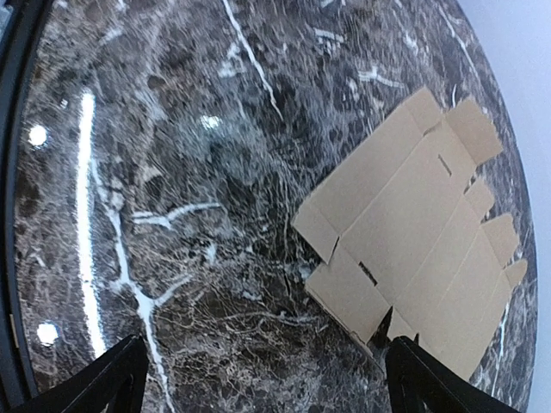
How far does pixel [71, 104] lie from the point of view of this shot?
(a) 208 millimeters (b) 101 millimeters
a
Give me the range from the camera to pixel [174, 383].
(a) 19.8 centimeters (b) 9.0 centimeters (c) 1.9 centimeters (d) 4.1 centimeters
a
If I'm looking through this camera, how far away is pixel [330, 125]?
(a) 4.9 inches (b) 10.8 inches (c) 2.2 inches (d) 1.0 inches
b
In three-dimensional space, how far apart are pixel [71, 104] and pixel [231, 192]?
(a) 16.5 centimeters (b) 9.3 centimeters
a
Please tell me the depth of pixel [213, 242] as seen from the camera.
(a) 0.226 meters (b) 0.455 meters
a
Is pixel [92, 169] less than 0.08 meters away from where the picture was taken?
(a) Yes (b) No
b
